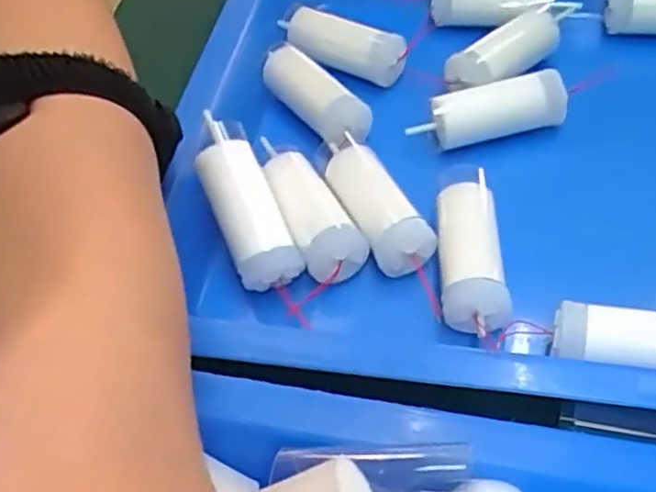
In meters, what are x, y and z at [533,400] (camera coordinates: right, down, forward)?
(0.057, 0.043, 0.184)

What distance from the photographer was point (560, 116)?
26.4 cm

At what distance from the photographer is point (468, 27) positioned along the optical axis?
0.315 metres

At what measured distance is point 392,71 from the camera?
294 mm

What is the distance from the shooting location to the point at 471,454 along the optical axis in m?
0.175

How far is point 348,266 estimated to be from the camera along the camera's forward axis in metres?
0.234

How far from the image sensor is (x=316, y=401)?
0.186 meters

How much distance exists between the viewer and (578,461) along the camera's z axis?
0.173 metres

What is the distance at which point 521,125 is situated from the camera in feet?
0.878

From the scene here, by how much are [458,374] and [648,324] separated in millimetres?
62

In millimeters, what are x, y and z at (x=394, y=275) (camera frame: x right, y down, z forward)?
(23, 11, 233)

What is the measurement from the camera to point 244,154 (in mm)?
242

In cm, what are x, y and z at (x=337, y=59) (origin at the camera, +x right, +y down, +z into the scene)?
(0.6, -7.7, 30.2)
